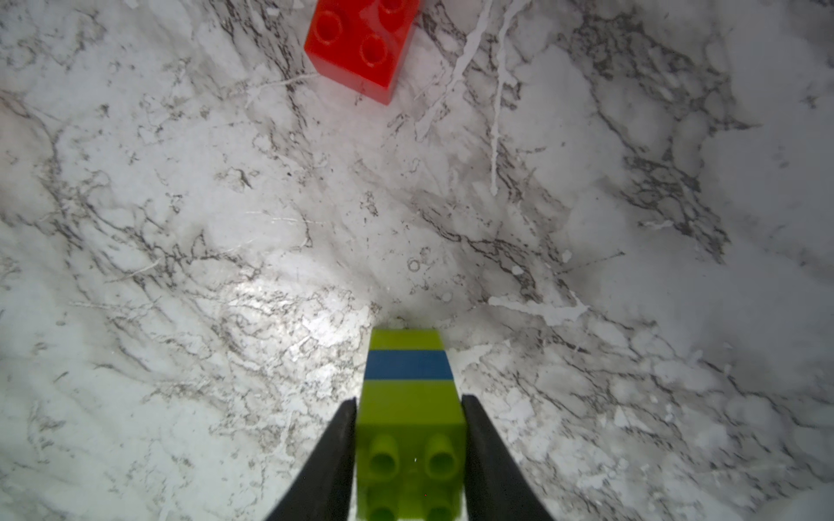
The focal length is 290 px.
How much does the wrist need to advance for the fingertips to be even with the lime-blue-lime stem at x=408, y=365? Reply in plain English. The approach depth from the fingertips to the lime-blue-lime stem at x=408, y=365 is about 0.6 in.
